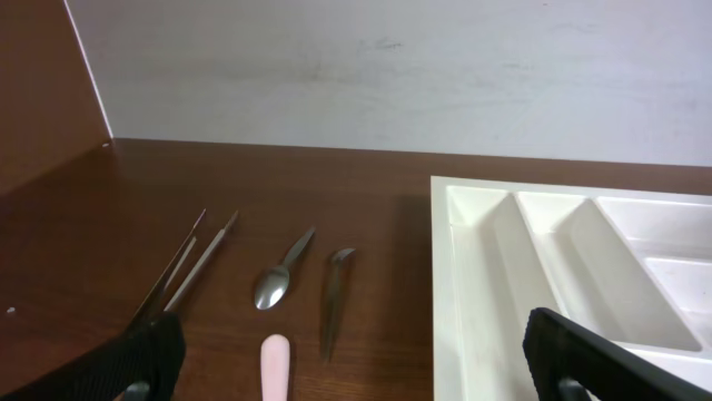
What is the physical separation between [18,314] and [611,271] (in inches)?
21.13

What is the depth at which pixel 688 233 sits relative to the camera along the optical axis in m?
0.391

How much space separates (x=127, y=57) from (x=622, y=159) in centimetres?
82.3

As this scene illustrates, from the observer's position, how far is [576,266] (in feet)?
1.208

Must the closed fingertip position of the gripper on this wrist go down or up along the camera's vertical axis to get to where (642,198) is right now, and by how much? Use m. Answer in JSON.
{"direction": "up", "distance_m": 0.036}

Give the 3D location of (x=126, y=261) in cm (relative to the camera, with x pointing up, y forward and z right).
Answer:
(-6.3, 37.8, -24.4)

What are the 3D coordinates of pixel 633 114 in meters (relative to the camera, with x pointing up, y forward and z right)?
(0.131, 0.539, 0.417)

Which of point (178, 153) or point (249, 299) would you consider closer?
point (249, 299)

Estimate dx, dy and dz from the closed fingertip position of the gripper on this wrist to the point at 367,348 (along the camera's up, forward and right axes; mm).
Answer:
(-83, 192, 9)

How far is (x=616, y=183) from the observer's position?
51.8cm

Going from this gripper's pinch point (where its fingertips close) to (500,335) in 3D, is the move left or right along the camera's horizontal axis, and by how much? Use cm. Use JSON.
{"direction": "right", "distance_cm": 12.0}

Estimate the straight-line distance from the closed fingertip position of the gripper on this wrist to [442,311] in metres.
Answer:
0.174

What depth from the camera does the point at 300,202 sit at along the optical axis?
1.569 feet

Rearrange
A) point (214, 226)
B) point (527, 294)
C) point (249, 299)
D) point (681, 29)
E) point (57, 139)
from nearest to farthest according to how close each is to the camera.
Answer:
point (527, 294) < point (249, 299) < point (214, 226) < point (681, 29) < point (57, 139)

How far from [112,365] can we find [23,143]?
626mm

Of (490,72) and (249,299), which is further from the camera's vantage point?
(490,72)

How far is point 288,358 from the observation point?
0.277m

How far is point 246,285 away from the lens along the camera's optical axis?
34.7 cm

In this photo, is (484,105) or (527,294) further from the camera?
(484,105)

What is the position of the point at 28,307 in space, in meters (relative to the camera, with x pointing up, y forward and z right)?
(-0.096, 0.323, -0.297)

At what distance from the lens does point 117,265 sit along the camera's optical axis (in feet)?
1.218

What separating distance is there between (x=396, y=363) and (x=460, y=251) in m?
0.159

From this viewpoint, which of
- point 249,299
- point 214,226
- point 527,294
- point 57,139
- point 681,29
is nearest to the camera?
point 527,294

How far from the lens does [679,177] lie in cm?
53.0

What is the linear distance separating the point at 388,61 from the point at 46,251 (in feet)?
1.622

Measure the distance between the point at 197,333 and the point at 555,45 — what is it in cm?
56.9

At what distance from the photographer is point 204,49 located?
56.8cm
